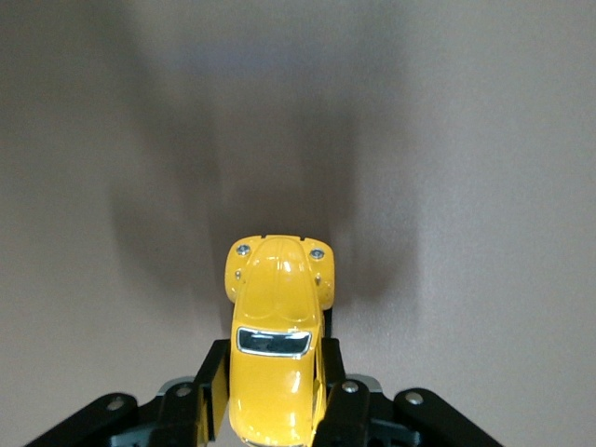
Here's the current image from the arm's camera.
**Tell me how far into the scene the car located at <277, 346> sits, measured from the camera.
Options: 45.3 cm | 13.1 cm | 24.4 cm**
13.1 cm

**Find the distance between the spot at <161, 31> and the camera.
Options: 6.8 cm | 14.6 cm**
14.6 cm

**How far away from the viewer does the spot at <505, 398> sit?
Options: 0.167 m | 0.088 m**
0.167 m

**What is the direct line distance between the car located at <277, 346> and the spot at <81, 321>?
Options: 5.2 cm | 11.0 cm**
11.0 cm

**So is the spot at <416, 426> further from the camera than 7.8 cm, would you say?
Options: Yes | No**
Yes

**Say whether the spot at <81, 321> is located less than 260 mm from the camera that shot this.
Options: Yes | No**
Yes

